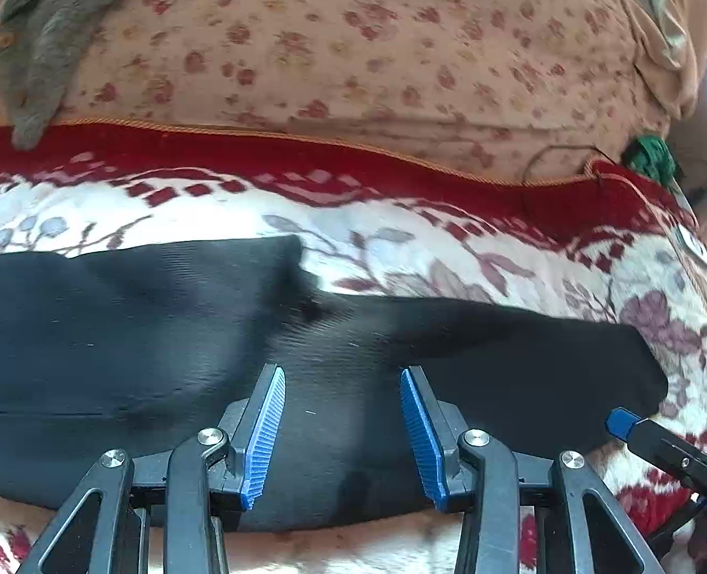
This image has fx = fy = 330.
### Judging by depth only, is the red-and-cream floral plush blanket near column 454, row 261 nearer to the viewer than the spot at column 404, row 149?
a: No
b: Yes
b

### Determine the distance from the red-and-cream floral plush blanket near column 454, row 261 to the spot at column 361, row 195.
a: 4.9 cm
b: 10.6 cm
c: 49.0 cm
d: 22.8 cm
b

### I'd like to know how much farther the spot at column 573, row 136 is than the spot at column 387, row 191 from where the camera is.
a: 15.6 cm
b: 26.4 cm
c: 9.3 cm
c

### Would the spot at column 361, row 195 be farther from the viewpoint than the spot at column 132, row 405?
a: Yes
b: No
a

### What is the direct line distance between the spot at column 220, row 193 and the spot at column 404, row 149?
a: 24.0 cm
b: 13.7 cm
a

